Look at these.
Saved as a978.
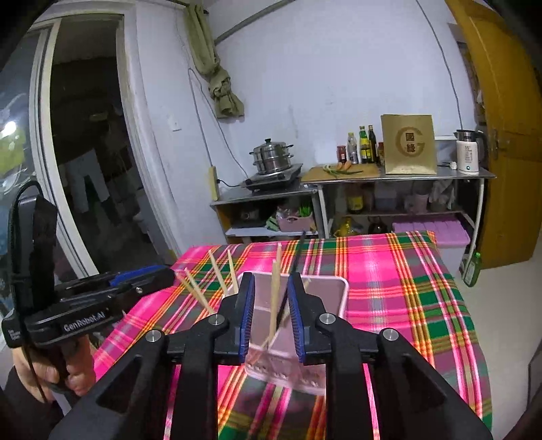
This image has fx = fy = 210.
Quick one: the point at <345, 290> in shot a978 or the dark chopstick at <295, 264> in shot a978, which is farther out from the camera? dark chopstick at <295, 264> in shot a978
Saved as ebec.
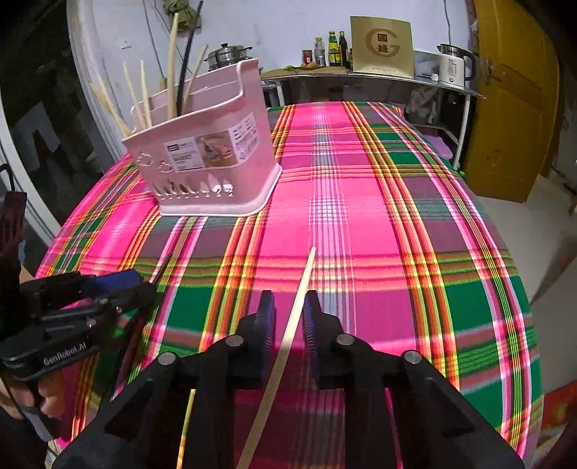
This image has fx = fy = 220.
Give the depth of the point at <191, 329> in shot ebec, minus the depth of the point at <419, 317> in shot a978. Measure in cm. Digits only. -11.8
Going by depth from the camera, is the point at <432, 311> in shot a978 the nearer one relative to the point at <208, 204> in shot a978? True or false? True
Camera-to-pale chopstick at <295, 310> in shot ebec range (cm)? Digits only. 14.2
